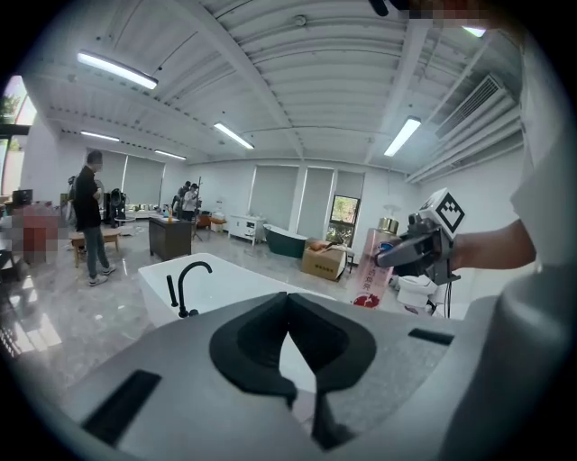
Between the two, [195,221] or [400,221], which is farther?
[195,221]

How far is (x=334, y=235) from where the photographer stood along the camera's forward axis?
398.5 centimetres

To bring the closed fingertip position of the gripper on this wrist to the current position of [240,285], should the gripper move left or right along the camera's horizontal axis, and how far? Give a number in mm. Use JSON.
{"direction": "left", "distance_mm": 477}

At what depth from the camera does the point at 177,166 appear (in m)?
4.815

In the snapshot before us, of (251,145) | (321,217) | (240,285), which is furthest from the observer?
(321,217)

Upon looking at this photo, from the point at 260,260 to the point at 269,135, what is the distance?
3.041 meters

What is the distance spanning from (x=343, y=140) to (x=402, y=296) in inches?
135.24

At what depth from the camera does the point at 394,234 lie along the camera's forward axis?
0.203 m

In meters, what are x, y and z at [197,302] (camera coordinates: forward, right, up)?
(1.170, -0.940, -0.774)

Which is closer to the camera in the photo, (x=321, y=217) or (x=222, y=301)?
(x=222, y=301)

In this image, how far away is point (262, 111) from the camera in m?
2.015

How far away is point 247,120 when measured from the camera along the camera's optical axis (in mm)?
2317

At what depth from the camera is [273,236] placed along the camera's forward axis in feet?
11.495

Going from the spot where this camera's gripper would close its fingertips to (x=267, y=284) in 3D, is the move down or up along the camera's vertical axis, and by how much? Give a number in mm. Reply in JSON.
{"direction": "down", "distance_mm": 462}

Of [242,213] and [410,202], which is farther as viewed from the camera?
[242,213]

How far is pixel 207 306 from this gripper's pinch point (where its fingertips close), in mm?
1528

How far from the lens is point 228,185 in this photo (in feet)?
15.489

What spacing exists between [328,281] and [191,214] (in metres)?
4.001

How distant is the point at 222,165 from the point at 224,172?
0.343 m

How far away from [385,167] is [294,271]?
3.588 m

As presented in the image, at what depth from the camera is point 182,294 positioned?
54.8cm

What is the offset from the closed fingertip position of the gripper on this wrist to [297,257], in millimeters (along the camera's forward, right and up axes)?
(3463, 264, -714)

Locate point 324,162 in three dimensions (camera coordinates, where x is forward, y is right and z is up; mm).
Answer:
(3739, 1080, 1968)

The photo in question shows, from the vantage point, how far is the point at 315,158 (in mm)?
3550

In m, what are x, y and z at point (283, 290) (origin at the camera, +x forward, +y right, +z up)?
(1.126, -0.037, -0.543)

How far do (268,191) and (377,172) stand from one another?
3366 millimetres

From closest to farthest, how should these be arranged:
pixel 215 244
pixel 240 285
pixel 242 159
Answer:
pixel 240 285 → pixel 215 244 → pixel 242 159
